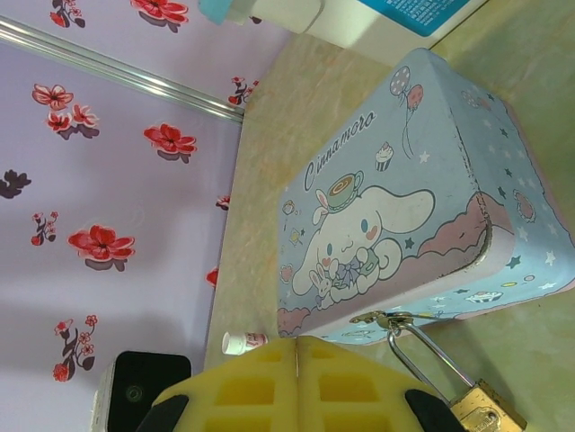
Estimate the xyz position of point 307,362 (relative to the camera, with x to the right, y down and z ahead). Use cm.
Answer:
(0.4, 3.1, 7.5)

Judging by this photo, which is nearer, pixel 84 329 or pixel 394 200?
pixel 394 200

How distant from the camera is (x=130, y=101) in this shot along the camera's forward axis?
30.69 inches

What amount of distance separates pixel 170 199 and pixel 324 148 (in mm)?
588

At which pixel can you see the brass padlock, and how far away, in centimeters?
(485, 411), 17.0 centimeters

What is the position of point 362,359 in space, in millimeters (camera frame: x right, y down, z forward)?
(16, 31, 76)

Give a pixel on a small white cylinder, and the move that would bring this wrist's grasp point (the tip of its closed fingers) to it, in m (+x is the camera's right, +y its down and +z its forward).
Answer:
[243,342], offset (-0.057, 0.113, 0.323)

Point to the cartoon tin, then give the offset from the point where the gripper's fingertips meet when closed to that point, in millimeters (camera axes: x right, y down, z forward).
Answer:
(404, 207), offset (55, -41, 79)

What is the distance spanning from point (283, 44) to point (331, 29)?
1.458ft

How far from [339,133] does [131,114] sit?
677 mm

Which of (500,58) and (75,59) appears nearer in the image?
(500,58)

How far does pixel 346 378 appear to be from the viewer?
0.234ft

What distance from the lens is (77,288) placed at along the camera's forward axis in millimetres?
647

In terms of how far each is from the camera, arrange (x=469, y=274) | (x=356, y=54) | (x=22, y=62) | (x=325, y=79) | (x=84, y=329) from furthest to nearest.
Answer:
1. (x=22, y=62)
2. (x=84, y=329)
3. (x=325, y=79)
4. (x=356, y=54)
5. (x=469, y=274)

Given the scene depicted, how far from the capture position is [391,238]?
175 mm

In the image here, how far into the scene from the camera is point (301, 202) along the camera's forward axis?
0.273 metres

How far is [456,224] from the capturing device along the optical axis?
0.467ft

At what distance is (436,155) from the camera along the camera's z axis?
16.0cm

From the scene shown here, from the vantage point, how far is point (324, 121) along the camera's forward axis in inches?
17.19

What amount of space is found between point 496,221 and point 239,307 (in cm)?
47.1
